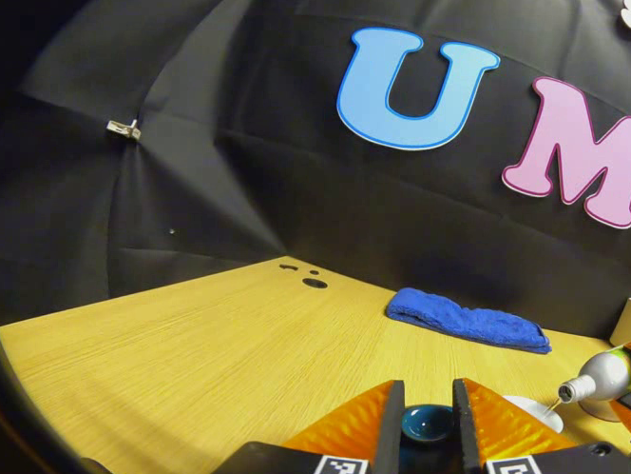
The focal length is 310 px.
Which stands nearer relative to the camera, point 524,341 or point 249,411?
point 249,411

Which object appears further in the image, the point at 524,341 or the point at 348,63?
the point at 348,63

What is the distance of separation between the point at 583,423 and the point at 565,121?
0.698 metres

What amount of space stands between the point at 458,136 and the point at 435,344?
0.498m

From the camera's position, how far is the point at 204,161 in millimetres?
741

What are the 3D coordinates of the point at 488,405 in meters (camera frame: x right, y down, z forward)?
(0.060, 0.077, 0.090)

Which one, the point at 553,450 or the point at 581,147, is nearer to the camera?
the point at 553,450

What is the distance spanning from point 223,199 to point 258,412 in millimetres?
651

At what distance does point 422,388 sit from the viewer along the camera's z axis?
309mm

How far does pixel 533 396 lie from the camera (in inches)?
11.12

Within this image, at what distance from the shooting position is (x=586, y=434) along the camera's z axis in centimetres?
17.0

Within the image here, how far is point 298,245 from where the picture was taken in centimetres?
82.9

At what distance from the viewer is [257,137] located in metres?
0.748

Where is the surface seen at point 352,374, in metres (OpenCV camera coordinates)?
(0.030, 0.179, 0.325)

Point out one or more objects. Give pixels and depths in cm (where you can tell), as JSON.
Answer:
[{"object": "round coaster", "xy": [597, 410], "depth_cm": 20.9}, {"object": "blue towel", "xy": [468, 324], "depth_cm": 54.1}, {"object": "wooden table", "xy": [202, 360], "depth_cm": 28.5}, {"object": "dark teal teacup lid", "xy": [428, 426], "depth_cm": 9.7}, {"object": "tilted water bottle", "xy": [606, 374]}]

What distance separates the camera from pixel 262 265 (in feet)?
2.416

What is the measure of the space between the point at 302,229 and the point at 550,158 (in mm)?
640

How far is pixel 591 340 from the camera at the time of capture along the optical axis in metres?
0.534
